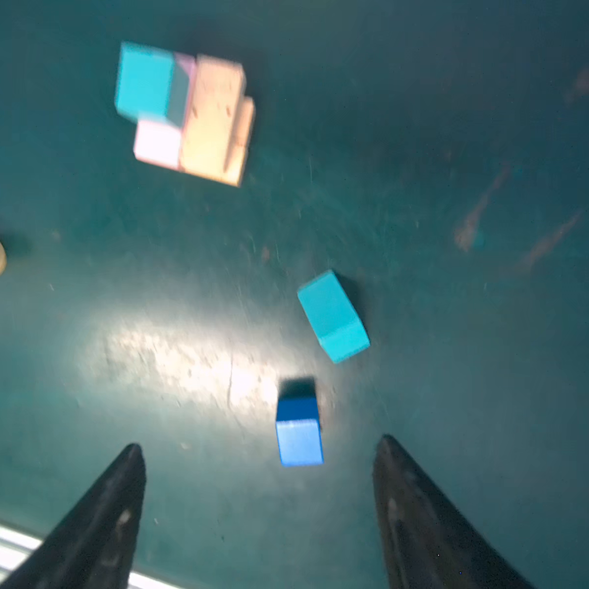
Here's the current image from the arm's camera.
Operator: Which side should I shove the teal cube at column 150, row 78 from, left or right, so it slides out of the frame across the more distant side edge? Return JSON.
Robot: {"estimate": "left"}
Operator: Which way, right or left, should you tell someone standing in front of the camera and facing it to turn so the teal cube at column 150, row 78 is straight ahead? Return JSON.
Robot: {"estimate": "right"}
